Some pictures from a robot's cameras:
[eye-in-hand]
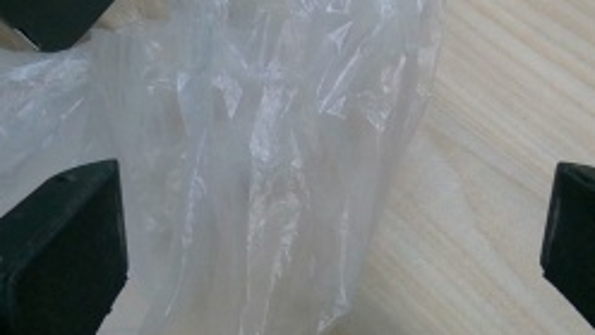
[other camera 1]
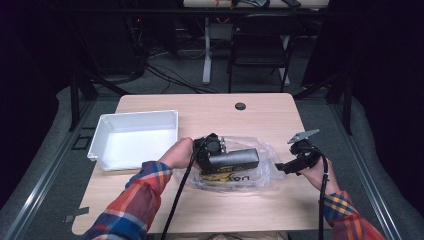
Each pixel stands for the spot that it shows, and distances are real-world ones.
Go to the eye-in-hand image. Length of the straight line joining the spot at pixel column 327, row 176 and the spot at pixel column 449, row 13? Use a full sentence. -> The actual distance between the spot at pixel column 327, row 176 and the spot at pixel column 449, row 13 is close to 0.087 meters.
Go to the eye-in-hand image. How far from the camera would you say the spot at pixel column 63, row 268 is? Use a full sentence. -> Looking through the camera, the spot at pixel column 63, row 268 is about 0.072 meters away.
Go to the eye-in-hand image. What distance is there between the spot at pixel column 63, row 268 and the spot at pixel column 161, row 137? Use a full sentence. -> A straight line from the spot at pixel column 63, row 268 to the spot at pixel column 161, row 137 would be 0.098 meters long.
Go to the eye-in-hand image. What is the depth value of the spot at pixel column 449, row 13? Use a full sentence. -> The spot at pixel column 449, row 13 is at a depth of 0.196 meters.
